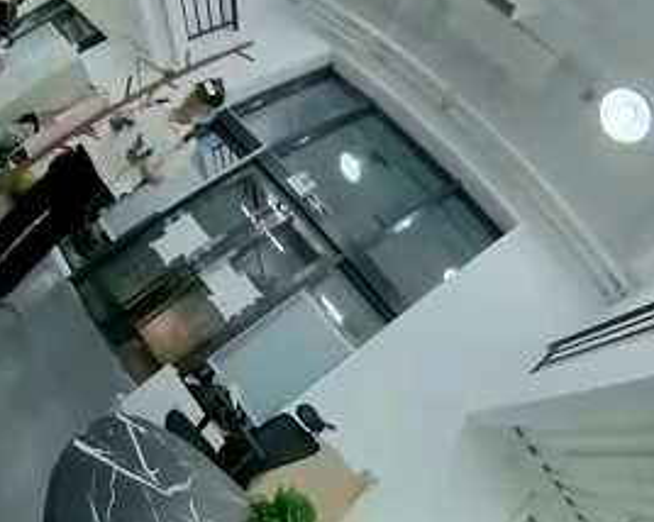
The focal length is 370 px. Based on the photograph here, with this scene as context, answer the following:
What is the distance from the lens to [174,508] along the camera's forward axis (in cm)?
31.6

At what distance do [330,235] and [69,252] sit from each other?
10.122 feet

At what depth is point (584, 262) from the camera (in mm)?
3928

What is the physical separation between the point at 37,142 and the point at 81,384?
274.9cm

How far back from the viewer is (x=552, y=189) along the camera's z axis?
4.089m

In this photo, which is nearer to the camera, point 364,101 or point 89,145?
point 89,145

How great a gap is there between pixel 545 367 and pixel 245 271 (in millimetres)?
3246

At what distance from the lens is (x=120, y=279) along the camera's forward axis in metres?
3.874

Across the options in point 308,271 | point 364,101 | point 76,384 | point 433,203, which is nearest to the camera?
point 76,384

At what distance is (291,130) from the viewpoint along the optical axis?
5.168 m

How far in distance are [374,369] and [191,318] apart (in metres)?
1.955

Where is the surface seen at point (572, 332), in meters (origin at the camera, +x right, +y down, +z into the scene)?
(2.779, 0.659, 3.670)

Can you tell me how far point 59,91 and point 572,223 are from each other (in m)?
6.034

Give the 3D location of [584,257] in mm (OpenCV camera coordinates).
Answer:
(2983, -213, 3897)

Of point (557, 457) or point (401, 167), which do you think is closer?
point (557, 457)

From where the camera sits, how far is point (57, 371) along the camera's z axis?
2235 mm

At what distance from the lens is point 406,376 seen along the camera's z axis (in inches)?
128.87

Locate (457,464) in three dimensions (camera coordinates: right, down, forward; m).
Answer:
(1.236, 1.833, 2.920)

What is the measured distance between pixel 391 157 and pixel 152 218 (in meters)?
3.084

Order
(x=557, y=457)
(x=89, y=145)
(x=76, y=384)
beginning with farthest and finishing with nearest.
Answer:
(x=557, y=457) > (x=76, y=384) > (x=89, y=145)

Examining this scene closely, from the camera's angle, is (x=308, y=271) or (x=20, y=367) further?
(x=308, y=271)

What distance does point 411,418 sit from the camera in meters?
3.087

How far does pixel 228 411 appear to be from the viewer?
2.728 metres
